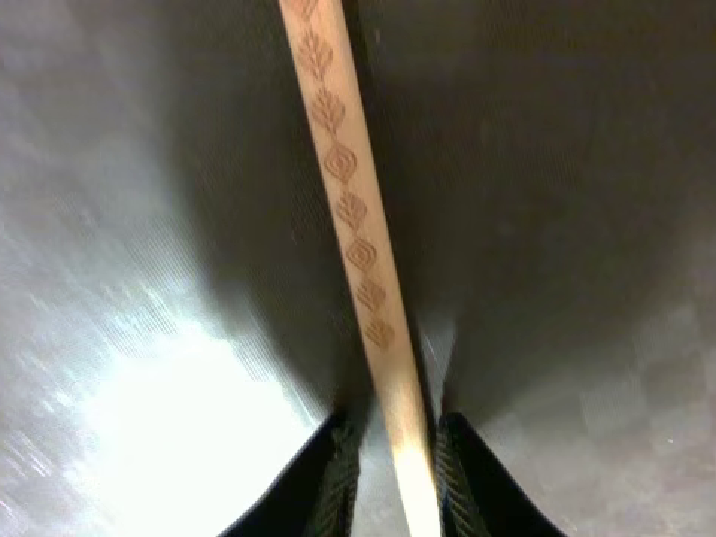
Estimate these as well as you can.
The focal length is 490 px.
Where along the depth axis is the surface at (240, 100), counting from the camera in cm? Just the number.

7.1

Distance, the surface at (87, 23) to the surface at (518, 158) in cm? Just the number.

6.3

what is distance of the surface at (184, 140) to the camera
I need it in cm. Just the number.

7.3

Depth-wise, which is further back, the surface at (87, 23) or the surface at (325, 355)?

surface at (325, 355)

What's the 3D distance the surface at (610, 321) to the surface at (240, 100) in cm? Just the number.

7.4

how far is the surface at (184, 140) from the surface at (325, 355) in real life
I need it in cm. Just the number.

4.3

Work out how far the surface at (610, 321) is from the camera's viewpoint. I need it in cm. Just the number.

8.6

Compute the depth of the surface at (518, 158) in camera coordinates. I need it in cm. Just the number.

7.4

